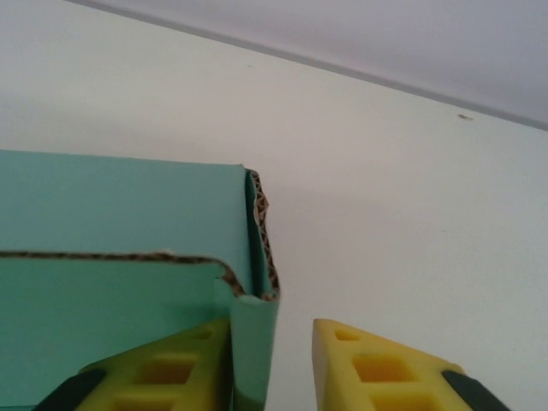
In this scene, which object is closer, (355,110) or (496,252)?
(496,252)

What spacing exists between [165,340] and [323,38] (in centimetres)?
44.5

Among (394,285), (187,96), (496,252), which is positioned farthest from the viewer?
(187,96)

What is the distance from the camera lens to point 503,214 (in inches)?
12.63

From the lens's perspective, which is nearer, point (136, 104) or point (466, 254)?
point (466, 254)

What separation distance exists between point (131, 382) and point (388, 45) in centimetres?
47.1

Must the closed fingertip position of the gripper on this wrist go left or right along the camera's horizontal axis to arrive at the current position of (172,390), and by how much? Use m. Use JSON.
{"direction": "left", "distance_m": 0.019}

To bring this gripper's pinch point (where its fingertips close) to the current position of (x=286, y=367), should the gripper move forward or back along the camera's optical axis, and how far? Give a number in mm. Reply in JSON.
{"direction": "forward", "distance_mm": 121}

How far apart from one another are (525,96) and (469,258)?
0.955ft

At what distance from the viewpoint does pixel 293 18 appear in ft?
1.403

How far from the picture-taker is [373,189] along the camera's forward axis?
0.312 m

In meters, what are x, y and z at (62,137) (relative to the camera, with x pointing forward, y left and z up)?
(0.289, 0.186, 0.059)

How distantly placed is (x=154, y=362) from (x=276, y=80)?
1.183 feet

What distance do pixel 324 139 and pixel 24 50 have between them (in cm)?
32.4

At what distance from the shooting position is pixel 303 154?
12.72 inches

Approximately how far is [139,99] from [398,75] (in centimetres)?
32.7

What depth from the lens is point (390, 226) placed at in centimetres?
29.1

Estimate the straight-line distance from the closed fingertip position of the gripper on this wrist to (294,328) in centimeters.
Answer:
14.5

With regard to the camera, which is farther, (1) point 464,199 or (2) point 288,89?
(2) point 288,89

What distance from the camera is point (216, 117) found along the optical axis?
1.091ft

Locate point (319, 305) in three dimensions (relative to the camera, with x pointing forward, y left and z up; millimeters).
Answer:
(241, -32, -72)

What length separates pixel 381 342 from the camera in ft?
0.251

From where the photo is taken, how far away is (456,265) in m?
0.279

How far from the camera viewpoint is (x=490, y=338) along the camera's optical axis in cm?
24.7

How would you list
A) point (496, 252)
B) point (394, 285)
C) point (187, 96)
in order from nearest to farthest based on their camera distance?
1. point (394, 285)
2. point (496, 252)
3. point (187, 96)

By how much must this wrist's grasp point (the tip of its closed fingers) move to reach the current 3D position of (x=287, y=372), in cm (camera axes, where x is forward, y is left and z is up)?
(11.9, -0.7, -7.1)

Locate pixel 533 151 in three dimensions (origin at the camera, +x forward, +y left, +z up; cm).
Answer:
(38.4, -29.9, 6.2)
